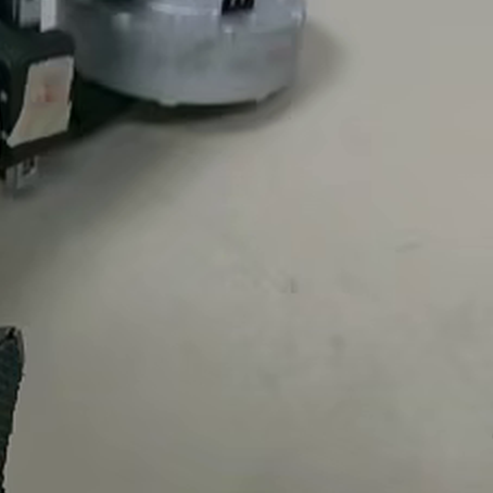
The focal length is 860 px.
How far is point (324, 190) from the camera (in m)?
0.259
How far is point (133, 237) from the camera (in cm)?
25.8
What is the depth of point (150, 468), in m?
0.199
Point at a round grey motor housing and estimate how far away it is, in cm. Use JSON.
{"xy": [209, 35], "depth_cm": 25.7}
